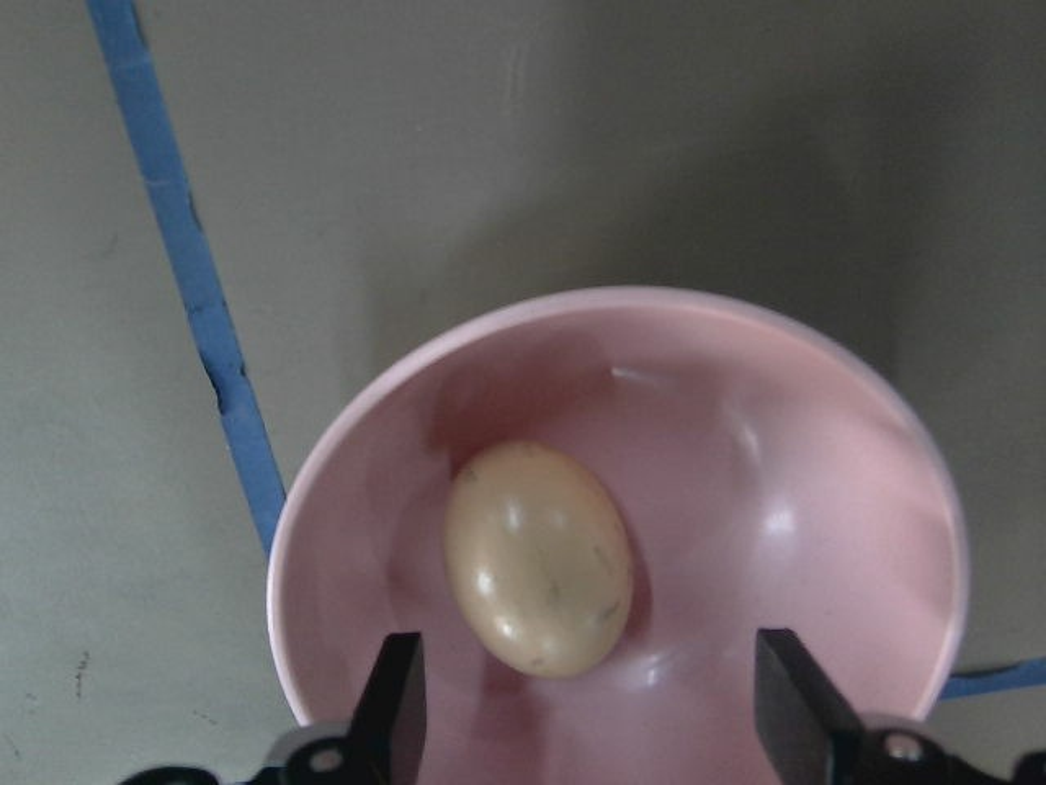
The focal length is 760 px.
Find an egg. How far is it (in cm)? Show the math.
Location: (535, 540)
Edge pixels: (537, 444), (537, 674)
Size in pixels = 674 - 444 = 230 px
True size ≈ 5.2 cm
Distance = focal length × true size / size in pixels = 760 × 5.2 / 230 = 17.2 cm
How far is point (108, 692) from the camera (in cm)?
21.6
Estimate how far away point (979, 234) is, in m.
0.175
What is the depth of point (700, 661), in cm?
19.2
